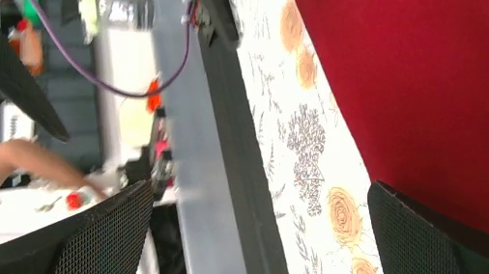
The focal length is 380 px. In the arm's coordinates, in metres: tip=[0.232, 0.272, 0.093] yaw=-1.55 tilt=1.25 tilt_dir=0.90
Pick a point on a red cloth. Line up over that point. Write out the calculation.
Red cloth: at (435, 6)
Going straight down, the gripper lands at: (403, 168)
Gap right in the image ≈ 0.019 m
Gap up in the image ≈ 0.070 m
Image right, in the arm's axes = (cos(yaw), sin(yaw)) = (cos(-1.55), sin(-1.55)) = (0.021, -1.000)
Image up, in the arm's axes = (-sin(yaw), cos(yaw)) = (1.000, 0.021)
Move = gap right × image right + gap up × image up = 0.019 × (0.021, -1.000) + 0.070 × (1.000, 0.021) = (0.070, -0.018) m
Goal = tip + move = (0.232, 0.272) + (0.070, -0.018) = (0.302, 0.254) m
Length of the move = √(0.070² + (-0.018)²) = 0.072 m
Lined up before the move (within 0.02 m)? 0.072 ≥ 0.02, so no
